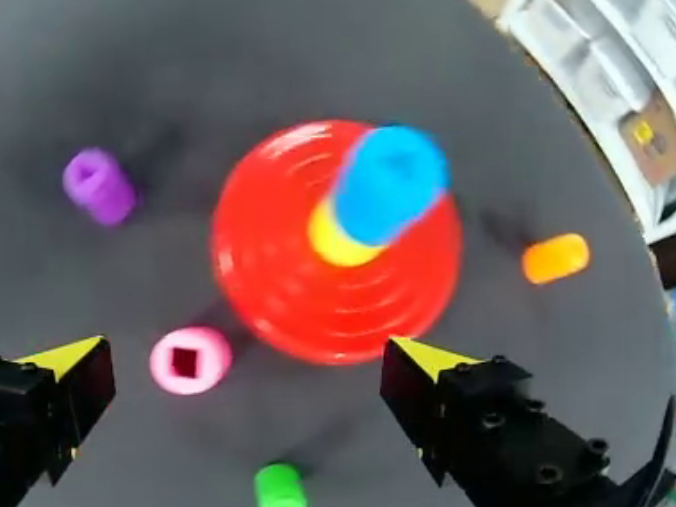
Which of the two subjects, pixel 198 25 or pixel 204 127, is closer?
pixel 204 127

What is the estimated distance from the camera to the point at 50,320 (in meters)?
0.207

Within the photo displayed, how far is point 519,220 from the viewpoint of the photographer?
0.312m

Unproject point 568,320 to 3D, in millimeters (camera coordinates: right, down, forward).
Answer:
(219, 67, 304)

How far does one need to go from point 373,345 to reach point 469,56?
1.021ft

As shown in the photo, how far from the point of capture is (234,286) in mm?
224

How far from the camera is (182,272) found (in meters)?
0.238

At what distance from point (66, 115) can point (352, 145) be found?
9.38 inches

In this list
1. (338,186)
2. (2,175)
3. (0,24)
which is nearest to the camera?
(338,186)

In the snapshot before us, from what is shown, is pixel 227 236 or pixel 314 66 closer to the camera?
pixel 227 236

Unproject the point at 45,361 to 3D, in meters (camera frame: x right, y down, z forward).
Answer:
(-0.071, 0.030, 0.072)

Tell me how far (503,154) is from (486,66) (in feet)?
0.354

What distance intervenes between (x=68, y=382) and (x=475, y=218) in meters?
0.297

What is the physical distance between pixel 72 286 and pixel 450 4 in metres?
0.484

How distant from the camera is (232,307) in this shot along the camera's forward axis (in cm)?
24.1

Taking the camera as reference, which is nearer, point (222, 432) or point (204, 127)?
point (222, 432)

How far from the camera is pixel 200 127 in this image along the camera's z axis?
0.865ft

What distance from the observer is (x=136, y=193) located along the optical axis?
241 millimetres

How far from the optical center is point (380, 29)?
1.079 ft

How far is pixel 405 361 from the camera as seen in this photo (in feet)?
0.361

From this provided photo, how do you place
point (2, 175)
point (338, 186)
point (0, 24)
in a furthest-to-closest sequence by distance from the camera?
point (0, 24) → point (2, 175) → point (338, 186)

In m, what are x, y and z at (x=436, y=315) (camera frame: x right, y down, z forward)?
(0.067, 0.042, 0.249)

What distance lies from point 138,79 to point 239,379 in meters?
0.254
